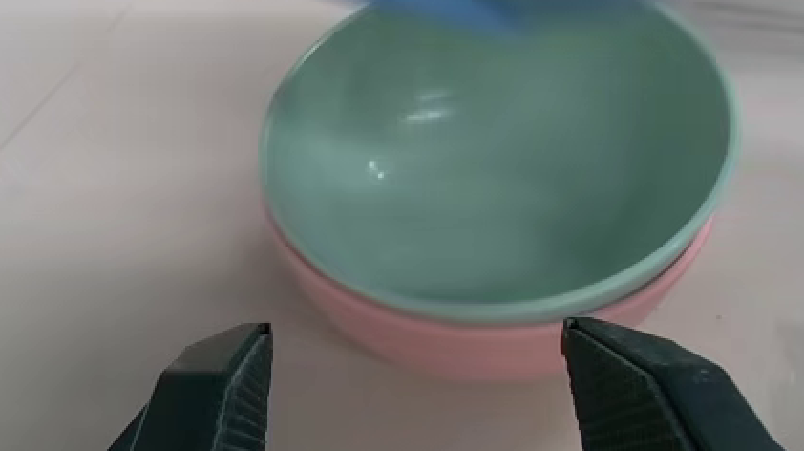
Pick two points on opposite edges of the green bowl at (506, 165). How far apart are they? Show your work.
Physical span: about 12.5 cm
Opposite edges: (262, 167), (732, 164)
Span in the image = sqrt((732 - 262)^2 + (167 - 164)^2) = 470 px
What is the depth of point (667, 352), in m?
0.081
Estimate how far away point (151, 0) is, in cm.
40.7
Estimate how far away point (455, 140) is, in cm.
26.4
